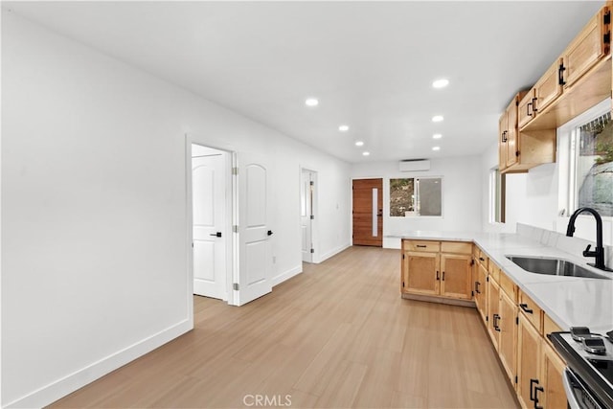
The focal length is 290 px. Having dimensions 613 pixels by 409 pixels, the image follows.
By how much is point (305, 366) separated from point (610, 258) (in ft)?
7.56

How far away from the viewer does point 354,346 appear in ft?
8.84

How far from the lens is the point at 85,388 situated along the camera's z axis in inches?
82.2

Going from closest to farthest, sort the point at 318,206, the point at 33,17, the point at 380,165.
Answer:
the point at 33,17 < the point at 318,206 < the point at 380,165

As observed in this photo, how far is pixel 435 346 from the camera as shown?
2.69 meters

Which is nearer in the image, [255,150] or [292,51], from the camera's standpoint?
[292,51]

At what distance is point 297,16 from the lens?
1.79 meters

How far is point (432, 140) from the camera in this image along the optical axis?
5336 millimetres

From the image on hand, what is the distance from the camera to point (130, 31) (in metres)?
1.96

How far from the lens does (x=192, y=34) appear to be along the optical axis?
6.51 feet

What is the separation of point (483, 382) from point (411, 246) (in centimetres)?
191

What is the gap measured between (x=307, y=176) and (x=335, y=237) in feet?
6.37

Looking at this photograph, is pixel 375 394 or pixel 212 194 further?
pixel 212 194

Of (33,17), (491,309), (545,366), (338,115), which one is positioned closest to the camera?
(545,366)

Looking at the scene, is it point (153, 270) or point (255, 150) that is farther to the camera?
point (255, 150)

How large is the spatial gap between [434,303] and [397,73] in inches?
115

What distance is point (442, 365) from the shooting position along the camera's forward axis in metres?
2.37

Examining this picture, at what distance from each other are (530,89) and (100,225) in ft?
13.0

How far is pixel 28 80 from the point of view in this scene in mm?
1853

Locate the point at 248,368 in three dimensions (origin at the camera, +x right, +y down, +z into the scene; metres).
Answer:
(-0.47, 1.33, 2.35)

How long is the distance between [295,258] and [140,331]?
3.01 metres

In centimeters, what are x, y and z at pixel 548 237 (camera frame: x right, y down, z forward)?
(243, 33, 289)

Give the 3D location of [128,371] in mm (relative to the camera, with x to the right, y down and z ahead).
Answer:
(-1415, 1327, 2295)
